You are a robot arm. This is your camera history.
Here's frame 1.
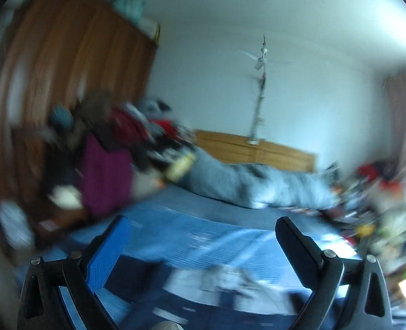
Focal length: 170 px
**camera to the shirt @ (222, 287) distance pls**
Approximately 0.51m.

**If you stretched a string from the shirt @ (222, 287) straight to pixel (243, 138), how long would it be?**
Approximately 1.67m.

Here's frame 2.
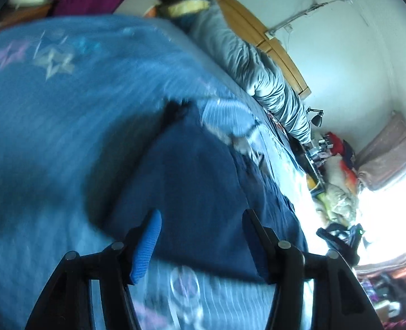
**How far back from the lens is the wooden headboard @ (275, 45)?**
Approximately 1.31m.

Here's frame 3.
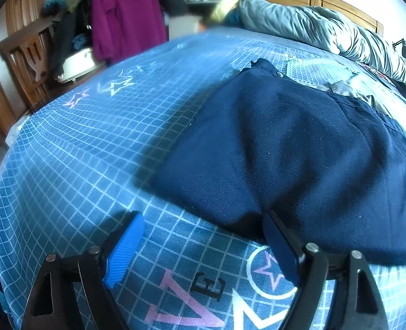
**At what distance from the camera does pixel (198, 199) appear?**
Approximately 0.11m.

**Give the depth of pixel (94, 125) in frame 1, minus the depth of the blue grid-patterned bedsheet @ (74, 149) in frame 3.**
0.82m.

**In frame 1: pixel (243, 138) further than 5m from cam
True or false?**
False.

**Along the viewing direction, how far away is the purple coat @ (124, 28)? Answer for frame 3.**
Approximately 0.61m.

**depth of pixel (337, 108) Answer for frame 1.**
Approximately 1.54m.

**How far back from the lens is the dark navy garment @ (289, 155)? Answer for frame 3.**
Approximately 0.12m.

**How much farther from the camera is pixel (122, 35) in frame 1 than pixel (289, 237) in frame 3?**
1.31m.

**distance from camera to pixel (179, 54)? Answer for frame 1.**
Approximately 2.08m.

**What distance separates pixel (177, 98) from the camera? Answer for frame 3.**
Approximately 0.22m.

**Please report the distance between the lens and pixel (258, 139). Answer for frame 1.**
Approximately 1.90m.

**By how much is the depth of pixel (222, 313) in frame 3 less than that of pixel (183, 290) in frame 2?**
0.08m.

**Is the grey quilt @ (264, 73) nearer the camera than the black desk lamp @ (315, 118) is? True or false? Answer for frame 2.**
True.

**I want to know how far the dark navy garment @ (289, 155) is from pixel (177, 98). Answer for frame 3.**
Approximately 0.16m.

